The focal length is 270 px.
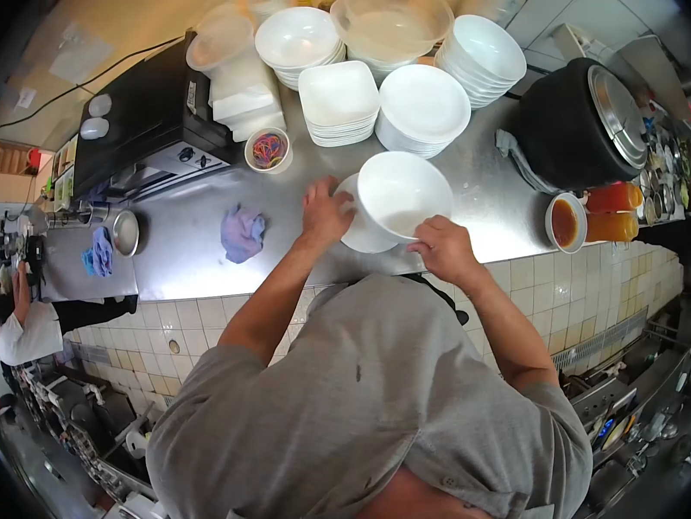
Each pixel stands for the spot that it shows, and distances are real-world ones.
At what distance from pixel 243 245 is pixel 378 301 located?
1.349 feet

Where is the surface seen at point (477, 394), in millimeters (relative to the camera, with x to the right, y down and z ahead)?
(125, 130, 208)

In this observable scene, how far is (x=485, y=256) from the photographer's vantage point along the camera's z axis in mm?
626

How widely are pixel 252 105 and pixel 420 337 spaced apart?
0.554 m

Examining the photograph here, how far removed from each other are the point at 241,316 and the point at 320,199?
0.292m

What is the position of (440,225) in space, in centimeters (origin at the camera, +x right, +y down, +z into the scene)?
(15.5, -5.7, 41.6)

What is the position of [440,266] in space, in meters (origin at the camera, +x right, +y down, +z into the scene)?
(0.156, 0.012, 0.419)

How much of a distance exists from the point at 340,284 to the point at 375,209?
0.280 meters

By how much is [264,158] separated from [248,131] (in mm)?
120

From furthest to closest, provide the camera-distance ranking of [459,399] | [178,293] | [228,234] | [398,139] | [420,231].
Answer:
[178,293]
[228,234]
[398,139]
[420,231]
[459,399]

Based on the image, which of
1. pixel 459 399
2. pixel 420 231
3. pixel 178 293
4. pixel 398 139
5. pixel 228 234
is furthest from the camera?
pixel 178 293

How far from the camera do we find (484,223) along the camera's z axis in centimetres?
62.9

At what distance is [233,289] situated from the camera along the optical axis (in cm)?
68.4

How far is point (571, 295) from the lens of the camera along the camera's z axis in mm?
1670

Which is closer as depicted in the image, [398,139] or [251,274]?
[398,139]

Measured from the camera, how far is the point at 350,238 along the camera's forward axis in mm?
617

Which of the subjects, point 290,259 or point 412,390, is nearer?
point 412,390

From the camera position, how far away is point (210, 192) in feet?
2.174

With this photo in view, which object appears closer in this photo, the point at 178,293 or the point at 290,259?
the point at 290,259

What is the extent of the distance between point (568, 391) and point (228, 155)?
3067 millimetres

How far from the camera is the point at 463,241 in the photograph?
41.3 centimetres

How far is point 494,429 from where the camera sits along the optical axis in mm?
171

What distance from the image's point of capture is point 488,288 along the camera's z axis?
1.284ft
